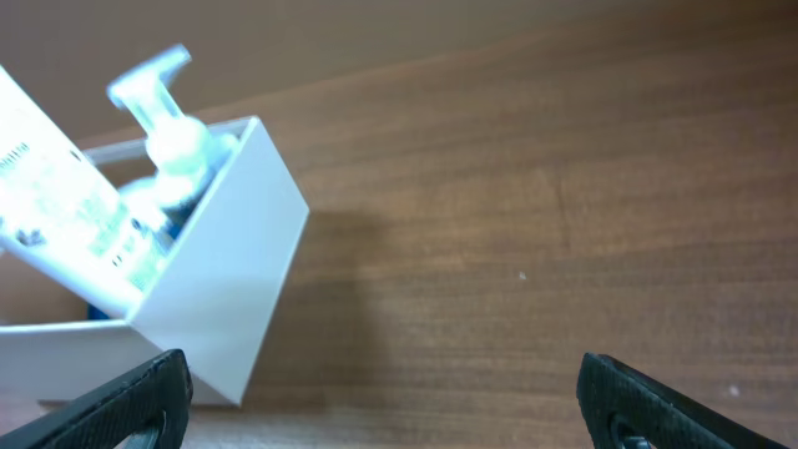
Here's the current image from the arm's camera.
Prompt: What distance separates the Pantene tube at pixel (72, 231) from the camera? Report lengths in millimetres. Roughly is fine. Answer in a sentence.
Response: From the viewpoint of this photo, the Pantene tube at pixel (72, 231) is 204 mm away.

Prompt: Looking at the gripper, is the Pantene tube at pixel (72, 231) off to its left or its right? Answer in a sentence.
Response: In the photo, the Pantene tube at pixel (72, 231) is found to the left of the gripper.

